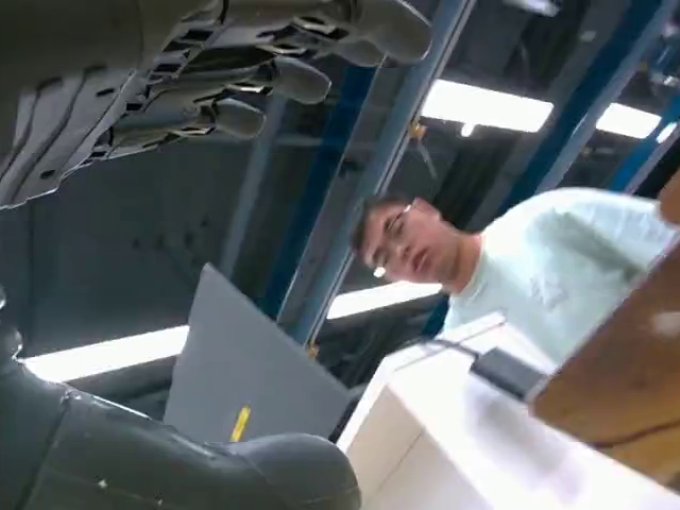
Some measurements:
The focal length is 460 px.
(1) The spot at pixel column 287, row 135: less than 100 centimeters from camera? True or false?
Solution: False
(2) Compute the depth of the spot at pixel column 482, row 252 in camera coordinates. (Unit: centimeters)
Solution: 85.6 centimeters
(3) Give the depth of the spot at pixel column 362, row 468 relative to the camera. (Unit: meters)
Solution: 0.567 meters
